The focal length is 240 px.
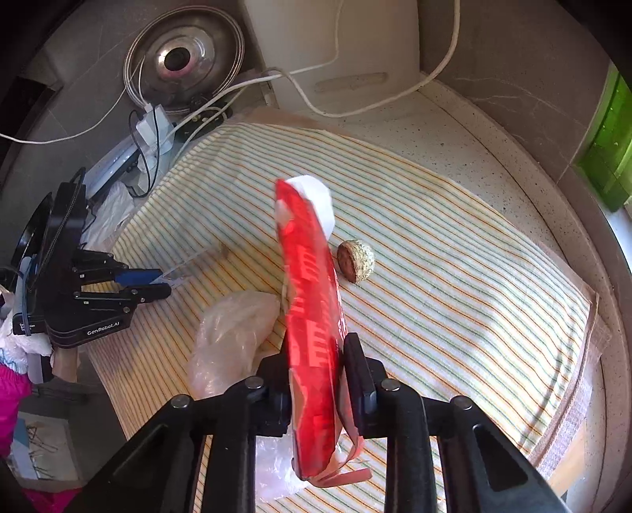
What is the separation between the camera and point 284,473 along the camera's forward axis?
130mm

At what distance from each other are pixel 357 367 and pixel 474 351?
11.8 cm

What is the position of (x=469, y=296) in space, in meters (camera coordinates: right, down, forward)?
(0.121, 0.019, 0.166)

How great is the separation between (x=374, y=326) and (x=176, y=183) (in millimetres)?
326

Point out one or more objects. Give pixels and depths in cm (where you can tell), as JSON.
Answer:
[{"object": "crumpled clear bag", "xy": [233, 336]}, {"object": "small round scrap", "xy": [356, 261], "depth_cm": 17.4}]

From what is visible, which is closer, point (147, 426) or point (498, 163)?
point (147, 426)

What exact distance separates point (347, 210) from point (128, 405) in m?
0.32

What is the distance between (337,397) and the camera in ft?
0.28

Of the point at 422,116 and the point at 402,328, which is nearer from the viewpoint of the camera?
the point at 402,328

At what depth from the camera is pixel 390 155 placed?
9.52 inches

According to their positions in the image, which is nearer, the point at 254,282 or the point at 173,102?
the point at 254,282

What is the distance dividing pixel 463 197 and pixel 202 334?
268 millimetres

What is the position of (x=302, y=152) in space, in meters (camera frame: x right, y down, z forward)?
(-0.018, -0.140, 0.258)

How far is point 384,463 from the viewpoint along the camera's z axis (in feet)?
0.40

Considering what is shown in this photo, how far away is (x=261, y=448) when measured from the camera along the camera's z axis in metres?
0.14

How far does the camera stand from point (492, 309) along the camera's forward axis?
15.4 cm

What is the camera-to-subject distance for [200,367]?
150mm

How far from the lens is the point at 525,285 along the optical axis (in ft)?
0.51
